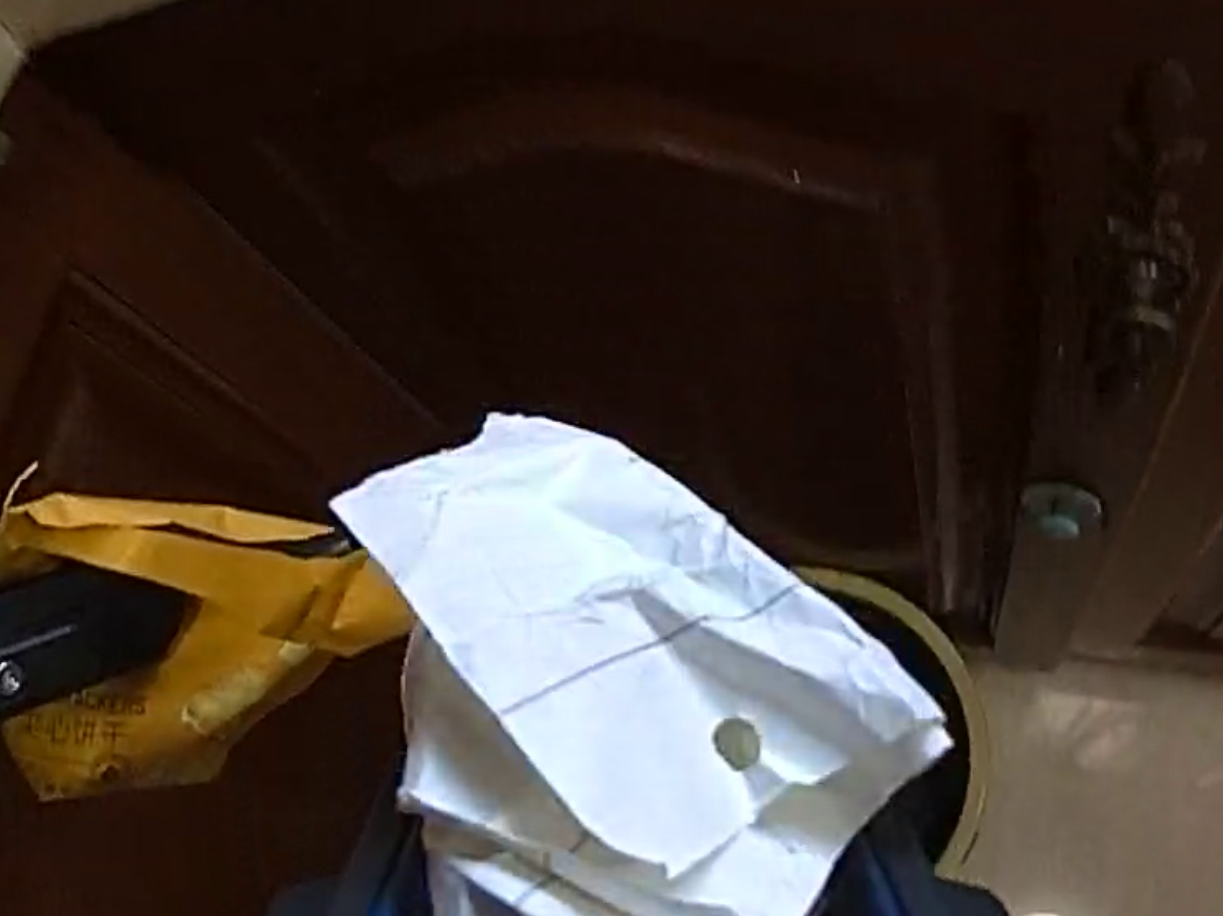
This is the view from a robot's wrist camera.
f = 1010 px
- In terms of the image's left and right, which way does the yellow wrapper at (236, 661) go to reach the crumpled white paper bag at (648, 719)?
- Right
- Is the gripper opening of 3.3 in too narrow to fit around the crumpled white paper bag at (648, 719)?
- No
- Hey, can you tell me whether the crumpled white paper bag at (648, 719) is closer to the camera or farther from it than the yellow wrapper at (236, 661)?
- Closer
